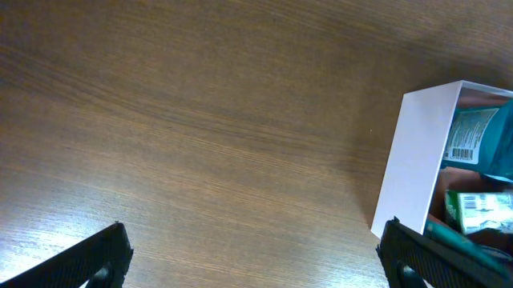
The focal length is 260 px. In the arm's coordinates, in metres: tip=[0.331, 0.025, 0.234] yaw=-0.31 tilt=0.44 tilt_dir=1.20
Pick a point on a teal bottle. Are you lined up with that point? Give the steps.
Teal bottle: pixel (478, 152)
Going straight down, the gripper lands at: (251, 166)
Error right in the picture ≈ 0.219 m
Error up in the picture ≈ 0.025 m
Picture right, in the arm's axes = (cos(yaw), sin(yaw)) = (cos(-0.31), sin(-0.31)) = (0.952, -0.305)
Picture up, in the arm's axes = (-sin(yaw), cos(yaw)) = (0.305, 0.952)
Move = error right × picture right + error up × picture up = 0.219 × (0.952, -0.305) + 0.025 × (0.305, 0.952) = (0.216, -0.043) m
Target = tip + move = (0.331, 0.025) + (0.216, -0.043) = (0.547, -0.018) m
Length of the move = √(0.216² + (-0.043)²) = 0.220 m
Lined up (within 0.02 m)? 0.220 ≥ 0.02, so no
